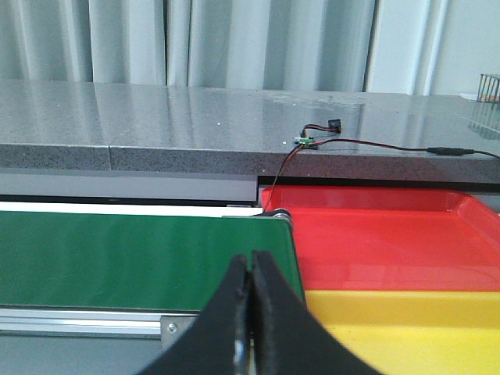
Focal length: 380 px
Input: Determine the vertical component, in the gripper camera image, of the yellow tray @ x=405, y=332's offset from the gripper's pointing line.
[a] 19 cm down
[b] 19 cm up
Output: a
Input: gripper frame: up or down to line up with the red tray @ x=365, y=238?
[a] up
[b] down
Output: b
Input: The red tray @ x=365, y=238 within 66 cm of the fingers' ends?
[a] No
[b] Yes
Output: b
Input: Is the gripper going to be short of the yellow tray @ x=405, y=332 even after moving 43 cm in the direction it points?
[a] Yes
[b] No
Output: b
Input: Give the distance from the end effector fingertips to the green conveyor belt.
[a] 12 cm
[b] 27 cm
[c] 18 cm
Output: b
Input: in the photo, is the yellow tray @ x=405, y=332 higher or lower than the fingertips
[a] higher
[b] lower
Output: b
